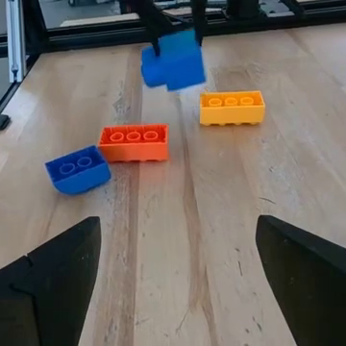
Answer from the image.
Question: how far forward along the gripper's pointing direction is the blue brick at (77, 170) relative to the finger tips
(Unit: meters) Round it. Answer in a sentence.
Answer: The remaining forward travel before the fingers are even with the blue brick at (77, 170) is 0.16 m.

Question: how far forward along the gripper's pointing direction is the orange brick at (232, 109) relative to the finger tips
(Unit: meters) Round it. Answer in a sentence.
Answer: The remaining forward travel before the fingers are even with the orange brick at (232, 109) is 0.23 m.

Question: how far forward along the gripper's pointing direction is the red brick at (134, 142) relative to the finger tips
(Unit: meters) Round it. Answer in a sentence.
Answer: The remaining forward travel before the fingers are even with the red brick at (134, 142) is 0.18 m.

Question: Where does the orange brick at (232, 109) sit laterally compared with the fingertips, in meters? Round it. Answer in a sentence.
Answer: The off-center distance of the orange brick at (232, 109) from the gripper centerline is 0.07 m right.

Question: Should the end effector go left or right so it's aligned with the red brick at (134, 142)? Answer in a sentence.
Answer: In this image, the red brick at (134, 142) sits on the gripper's left.

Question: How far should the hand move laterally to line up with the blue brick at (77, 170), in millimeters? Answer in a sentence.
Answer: The lateral offset of the blue brick at (77, 170) from the gripper fingertips is 72 mm left.

